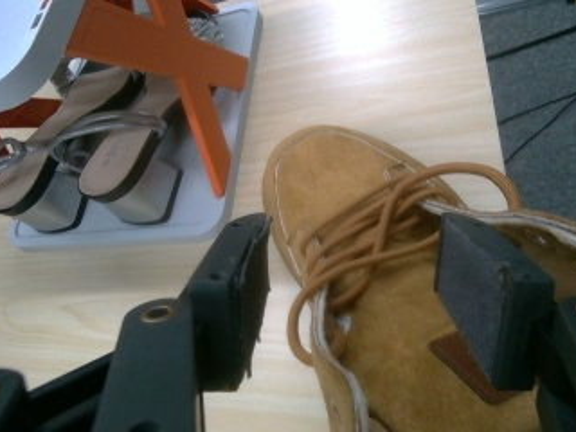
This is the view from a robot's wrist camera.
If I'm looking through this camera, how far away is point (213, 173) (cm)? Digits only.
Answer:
30.4
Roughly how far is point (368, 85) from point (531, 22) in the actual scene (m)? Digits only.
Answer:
0.972
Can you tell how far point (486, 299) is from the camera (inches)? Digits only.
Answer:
2.9
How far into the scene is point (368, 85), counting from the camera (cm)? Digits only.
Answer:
31.5
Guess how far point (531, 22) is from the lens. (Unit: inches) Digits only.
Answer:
38.6
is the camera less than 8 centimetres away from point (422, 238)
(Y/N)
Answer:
N
